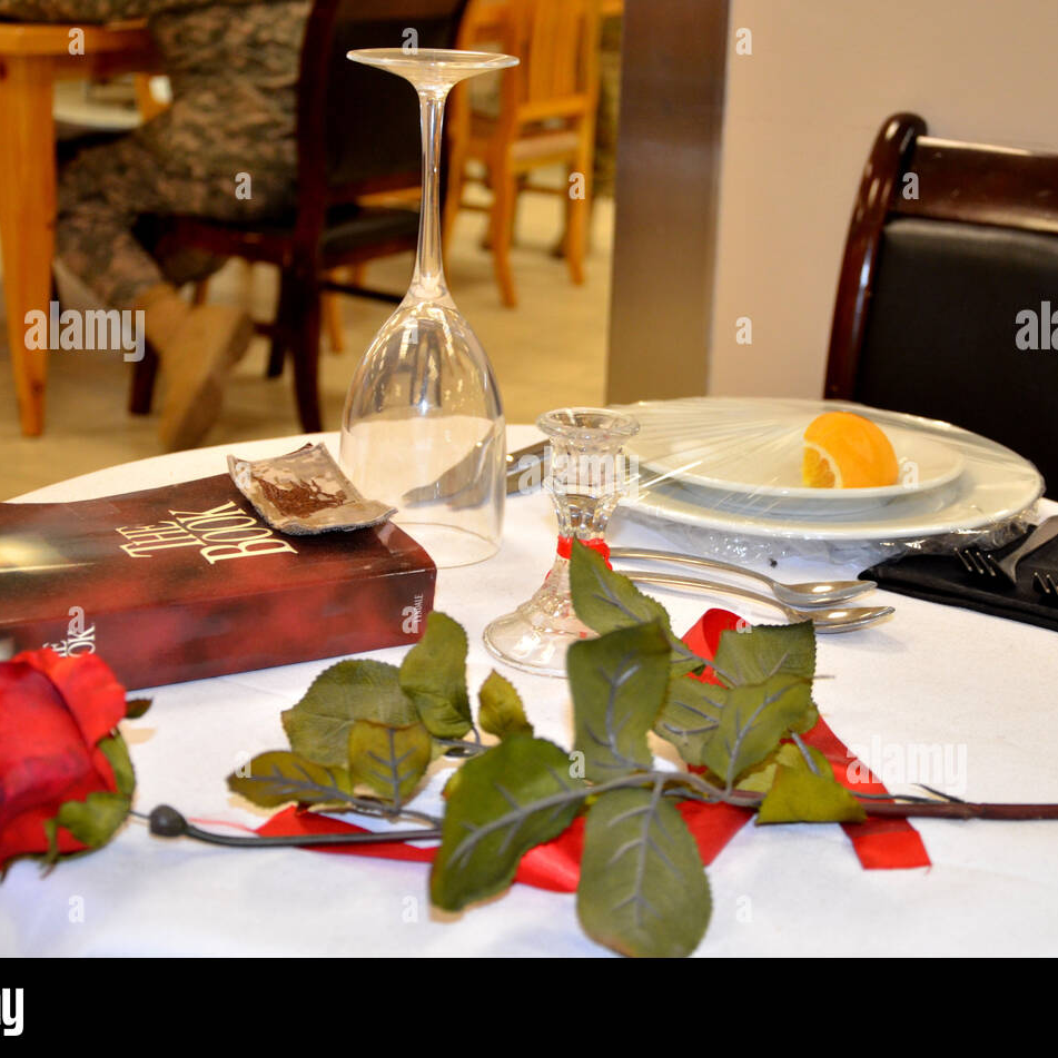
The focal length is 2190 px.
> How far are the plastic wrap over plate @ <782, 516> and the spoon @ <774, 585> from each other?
5.8 centimetres.
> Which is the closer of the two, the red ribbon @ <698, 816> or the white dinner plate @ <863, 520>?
The red ribbon.
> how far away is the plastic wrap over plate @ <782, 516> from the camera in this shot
109.8 centimetres.
